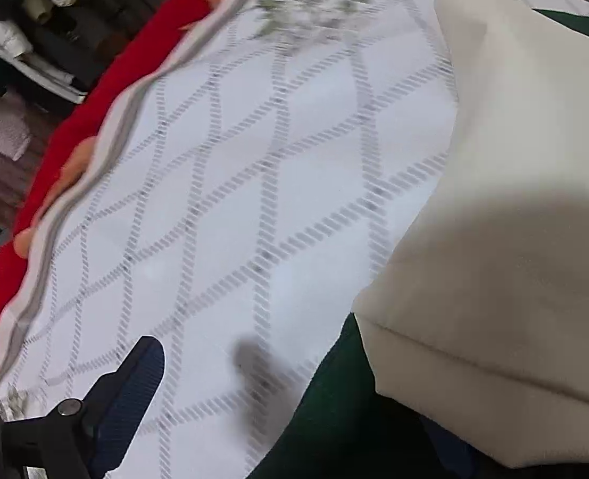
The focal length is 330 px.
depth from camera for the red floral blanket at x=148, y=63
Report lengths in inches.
11.5 in

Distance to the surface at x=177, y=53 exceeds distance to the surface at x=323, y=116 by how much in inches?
4.0 in

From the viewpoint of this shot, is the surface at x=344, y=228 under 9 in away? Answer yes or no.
yes

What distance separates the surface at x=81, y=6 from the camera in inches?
30.7 in

